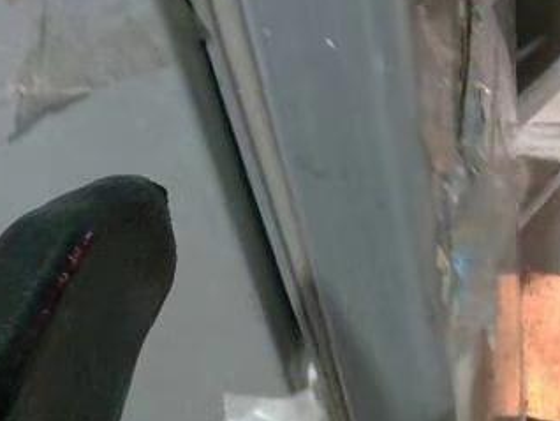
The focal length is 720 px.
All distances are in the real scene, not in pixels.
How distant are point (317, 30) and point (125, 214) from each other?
2.05 inches

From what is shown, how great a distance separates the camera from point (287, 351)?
0.185 meters

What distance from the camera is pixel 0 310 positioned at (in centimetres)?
6.9

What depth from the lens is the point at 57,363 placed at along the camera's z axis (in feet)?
0.232

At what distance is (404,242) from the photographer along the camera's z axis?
0.149 m

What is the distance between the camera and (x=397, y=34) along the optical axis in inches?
4.75

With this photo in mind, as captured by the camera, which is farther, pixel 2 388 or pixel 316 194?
pixel 316 194

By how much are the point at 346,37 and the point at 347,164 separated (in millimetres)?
27

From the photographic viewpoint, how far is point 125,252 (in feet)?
0.290

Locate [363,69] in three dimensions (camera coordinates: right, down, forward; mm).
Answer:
(15, -25, 124)

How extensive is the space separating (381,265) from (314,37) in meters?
0.055

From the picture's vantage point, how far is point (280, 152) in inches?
5.53

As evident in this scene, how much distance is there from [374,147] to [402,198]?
0.55 inches

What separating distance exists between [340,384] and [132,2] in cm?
10.8

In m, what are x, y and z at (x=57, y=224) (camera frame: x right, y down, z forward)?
(-0.024, 0.001, 0.080)

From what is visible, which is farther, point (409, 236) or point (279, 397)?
point (279, 397)

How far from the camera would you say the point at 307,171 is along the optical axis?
0.142m

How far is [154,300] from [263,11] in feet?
0.171

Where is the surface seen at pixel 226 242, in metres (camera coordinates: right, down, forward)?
(-0.012, 0.007, 0.162)

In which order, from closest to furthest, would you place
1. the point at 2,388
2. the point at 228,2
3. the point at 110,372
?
the point at 2,388 → the point at 110,372 → the point at 228,2

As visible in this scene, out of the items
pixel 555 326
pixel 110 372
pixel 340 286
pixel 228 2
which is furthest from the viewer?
pixel 555 326

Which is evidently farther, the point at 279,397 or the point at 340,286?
the point at 279,397

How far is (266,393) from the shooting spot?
7.76 inches
